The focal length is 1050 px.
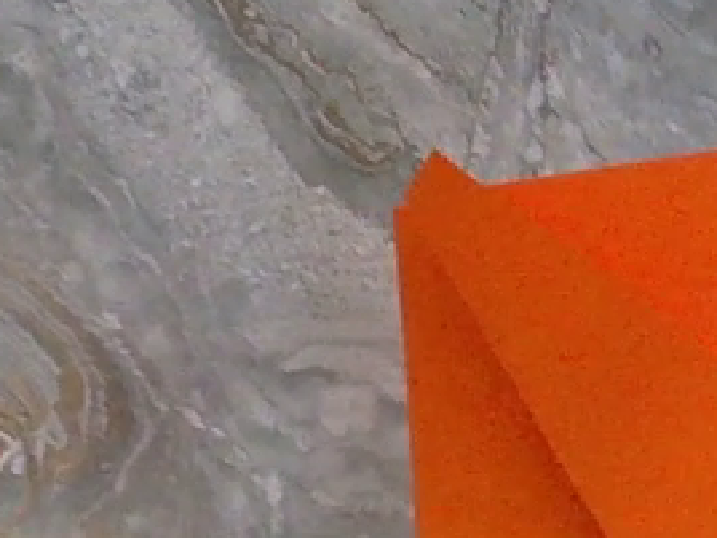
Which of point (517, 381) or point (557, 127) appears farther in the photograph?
point (557, 127)

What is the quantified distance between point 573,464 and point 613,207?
0.05 m

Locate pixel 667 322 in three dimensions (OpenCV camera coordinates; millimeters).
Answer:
(61, 11, 222)

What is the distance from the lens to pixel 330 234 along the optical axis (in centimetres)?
31.3

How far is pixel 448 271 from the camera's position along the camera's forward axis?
23.7cm

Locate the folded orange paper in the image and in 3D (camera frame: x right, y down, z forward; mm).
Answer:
[654,426], at (59, 32, 224)

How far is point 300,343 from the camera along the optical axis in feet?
0.97

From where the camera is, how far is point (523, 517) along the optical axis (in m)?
0.24

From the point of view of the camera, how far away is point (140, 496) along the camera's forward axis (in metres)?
0.25

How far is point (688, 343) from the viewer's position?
22.2 centimetres

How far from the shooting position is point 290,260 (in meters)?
0.30

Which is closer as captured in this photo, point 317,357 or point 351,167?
point 317,357

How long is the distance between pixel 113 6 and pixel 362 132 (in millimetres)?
94

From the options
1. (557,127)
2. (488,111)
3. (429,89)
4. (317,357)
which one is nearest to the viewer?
(317,357)

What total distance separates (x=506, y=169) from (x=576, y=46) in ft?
0.27

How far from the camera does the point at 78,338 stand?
243mm

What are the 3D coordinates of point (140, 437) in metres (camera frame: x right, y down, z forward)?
(-0.053, 0.041, 0.251)

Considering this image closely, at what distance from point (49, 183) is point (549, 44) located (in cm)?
23.9
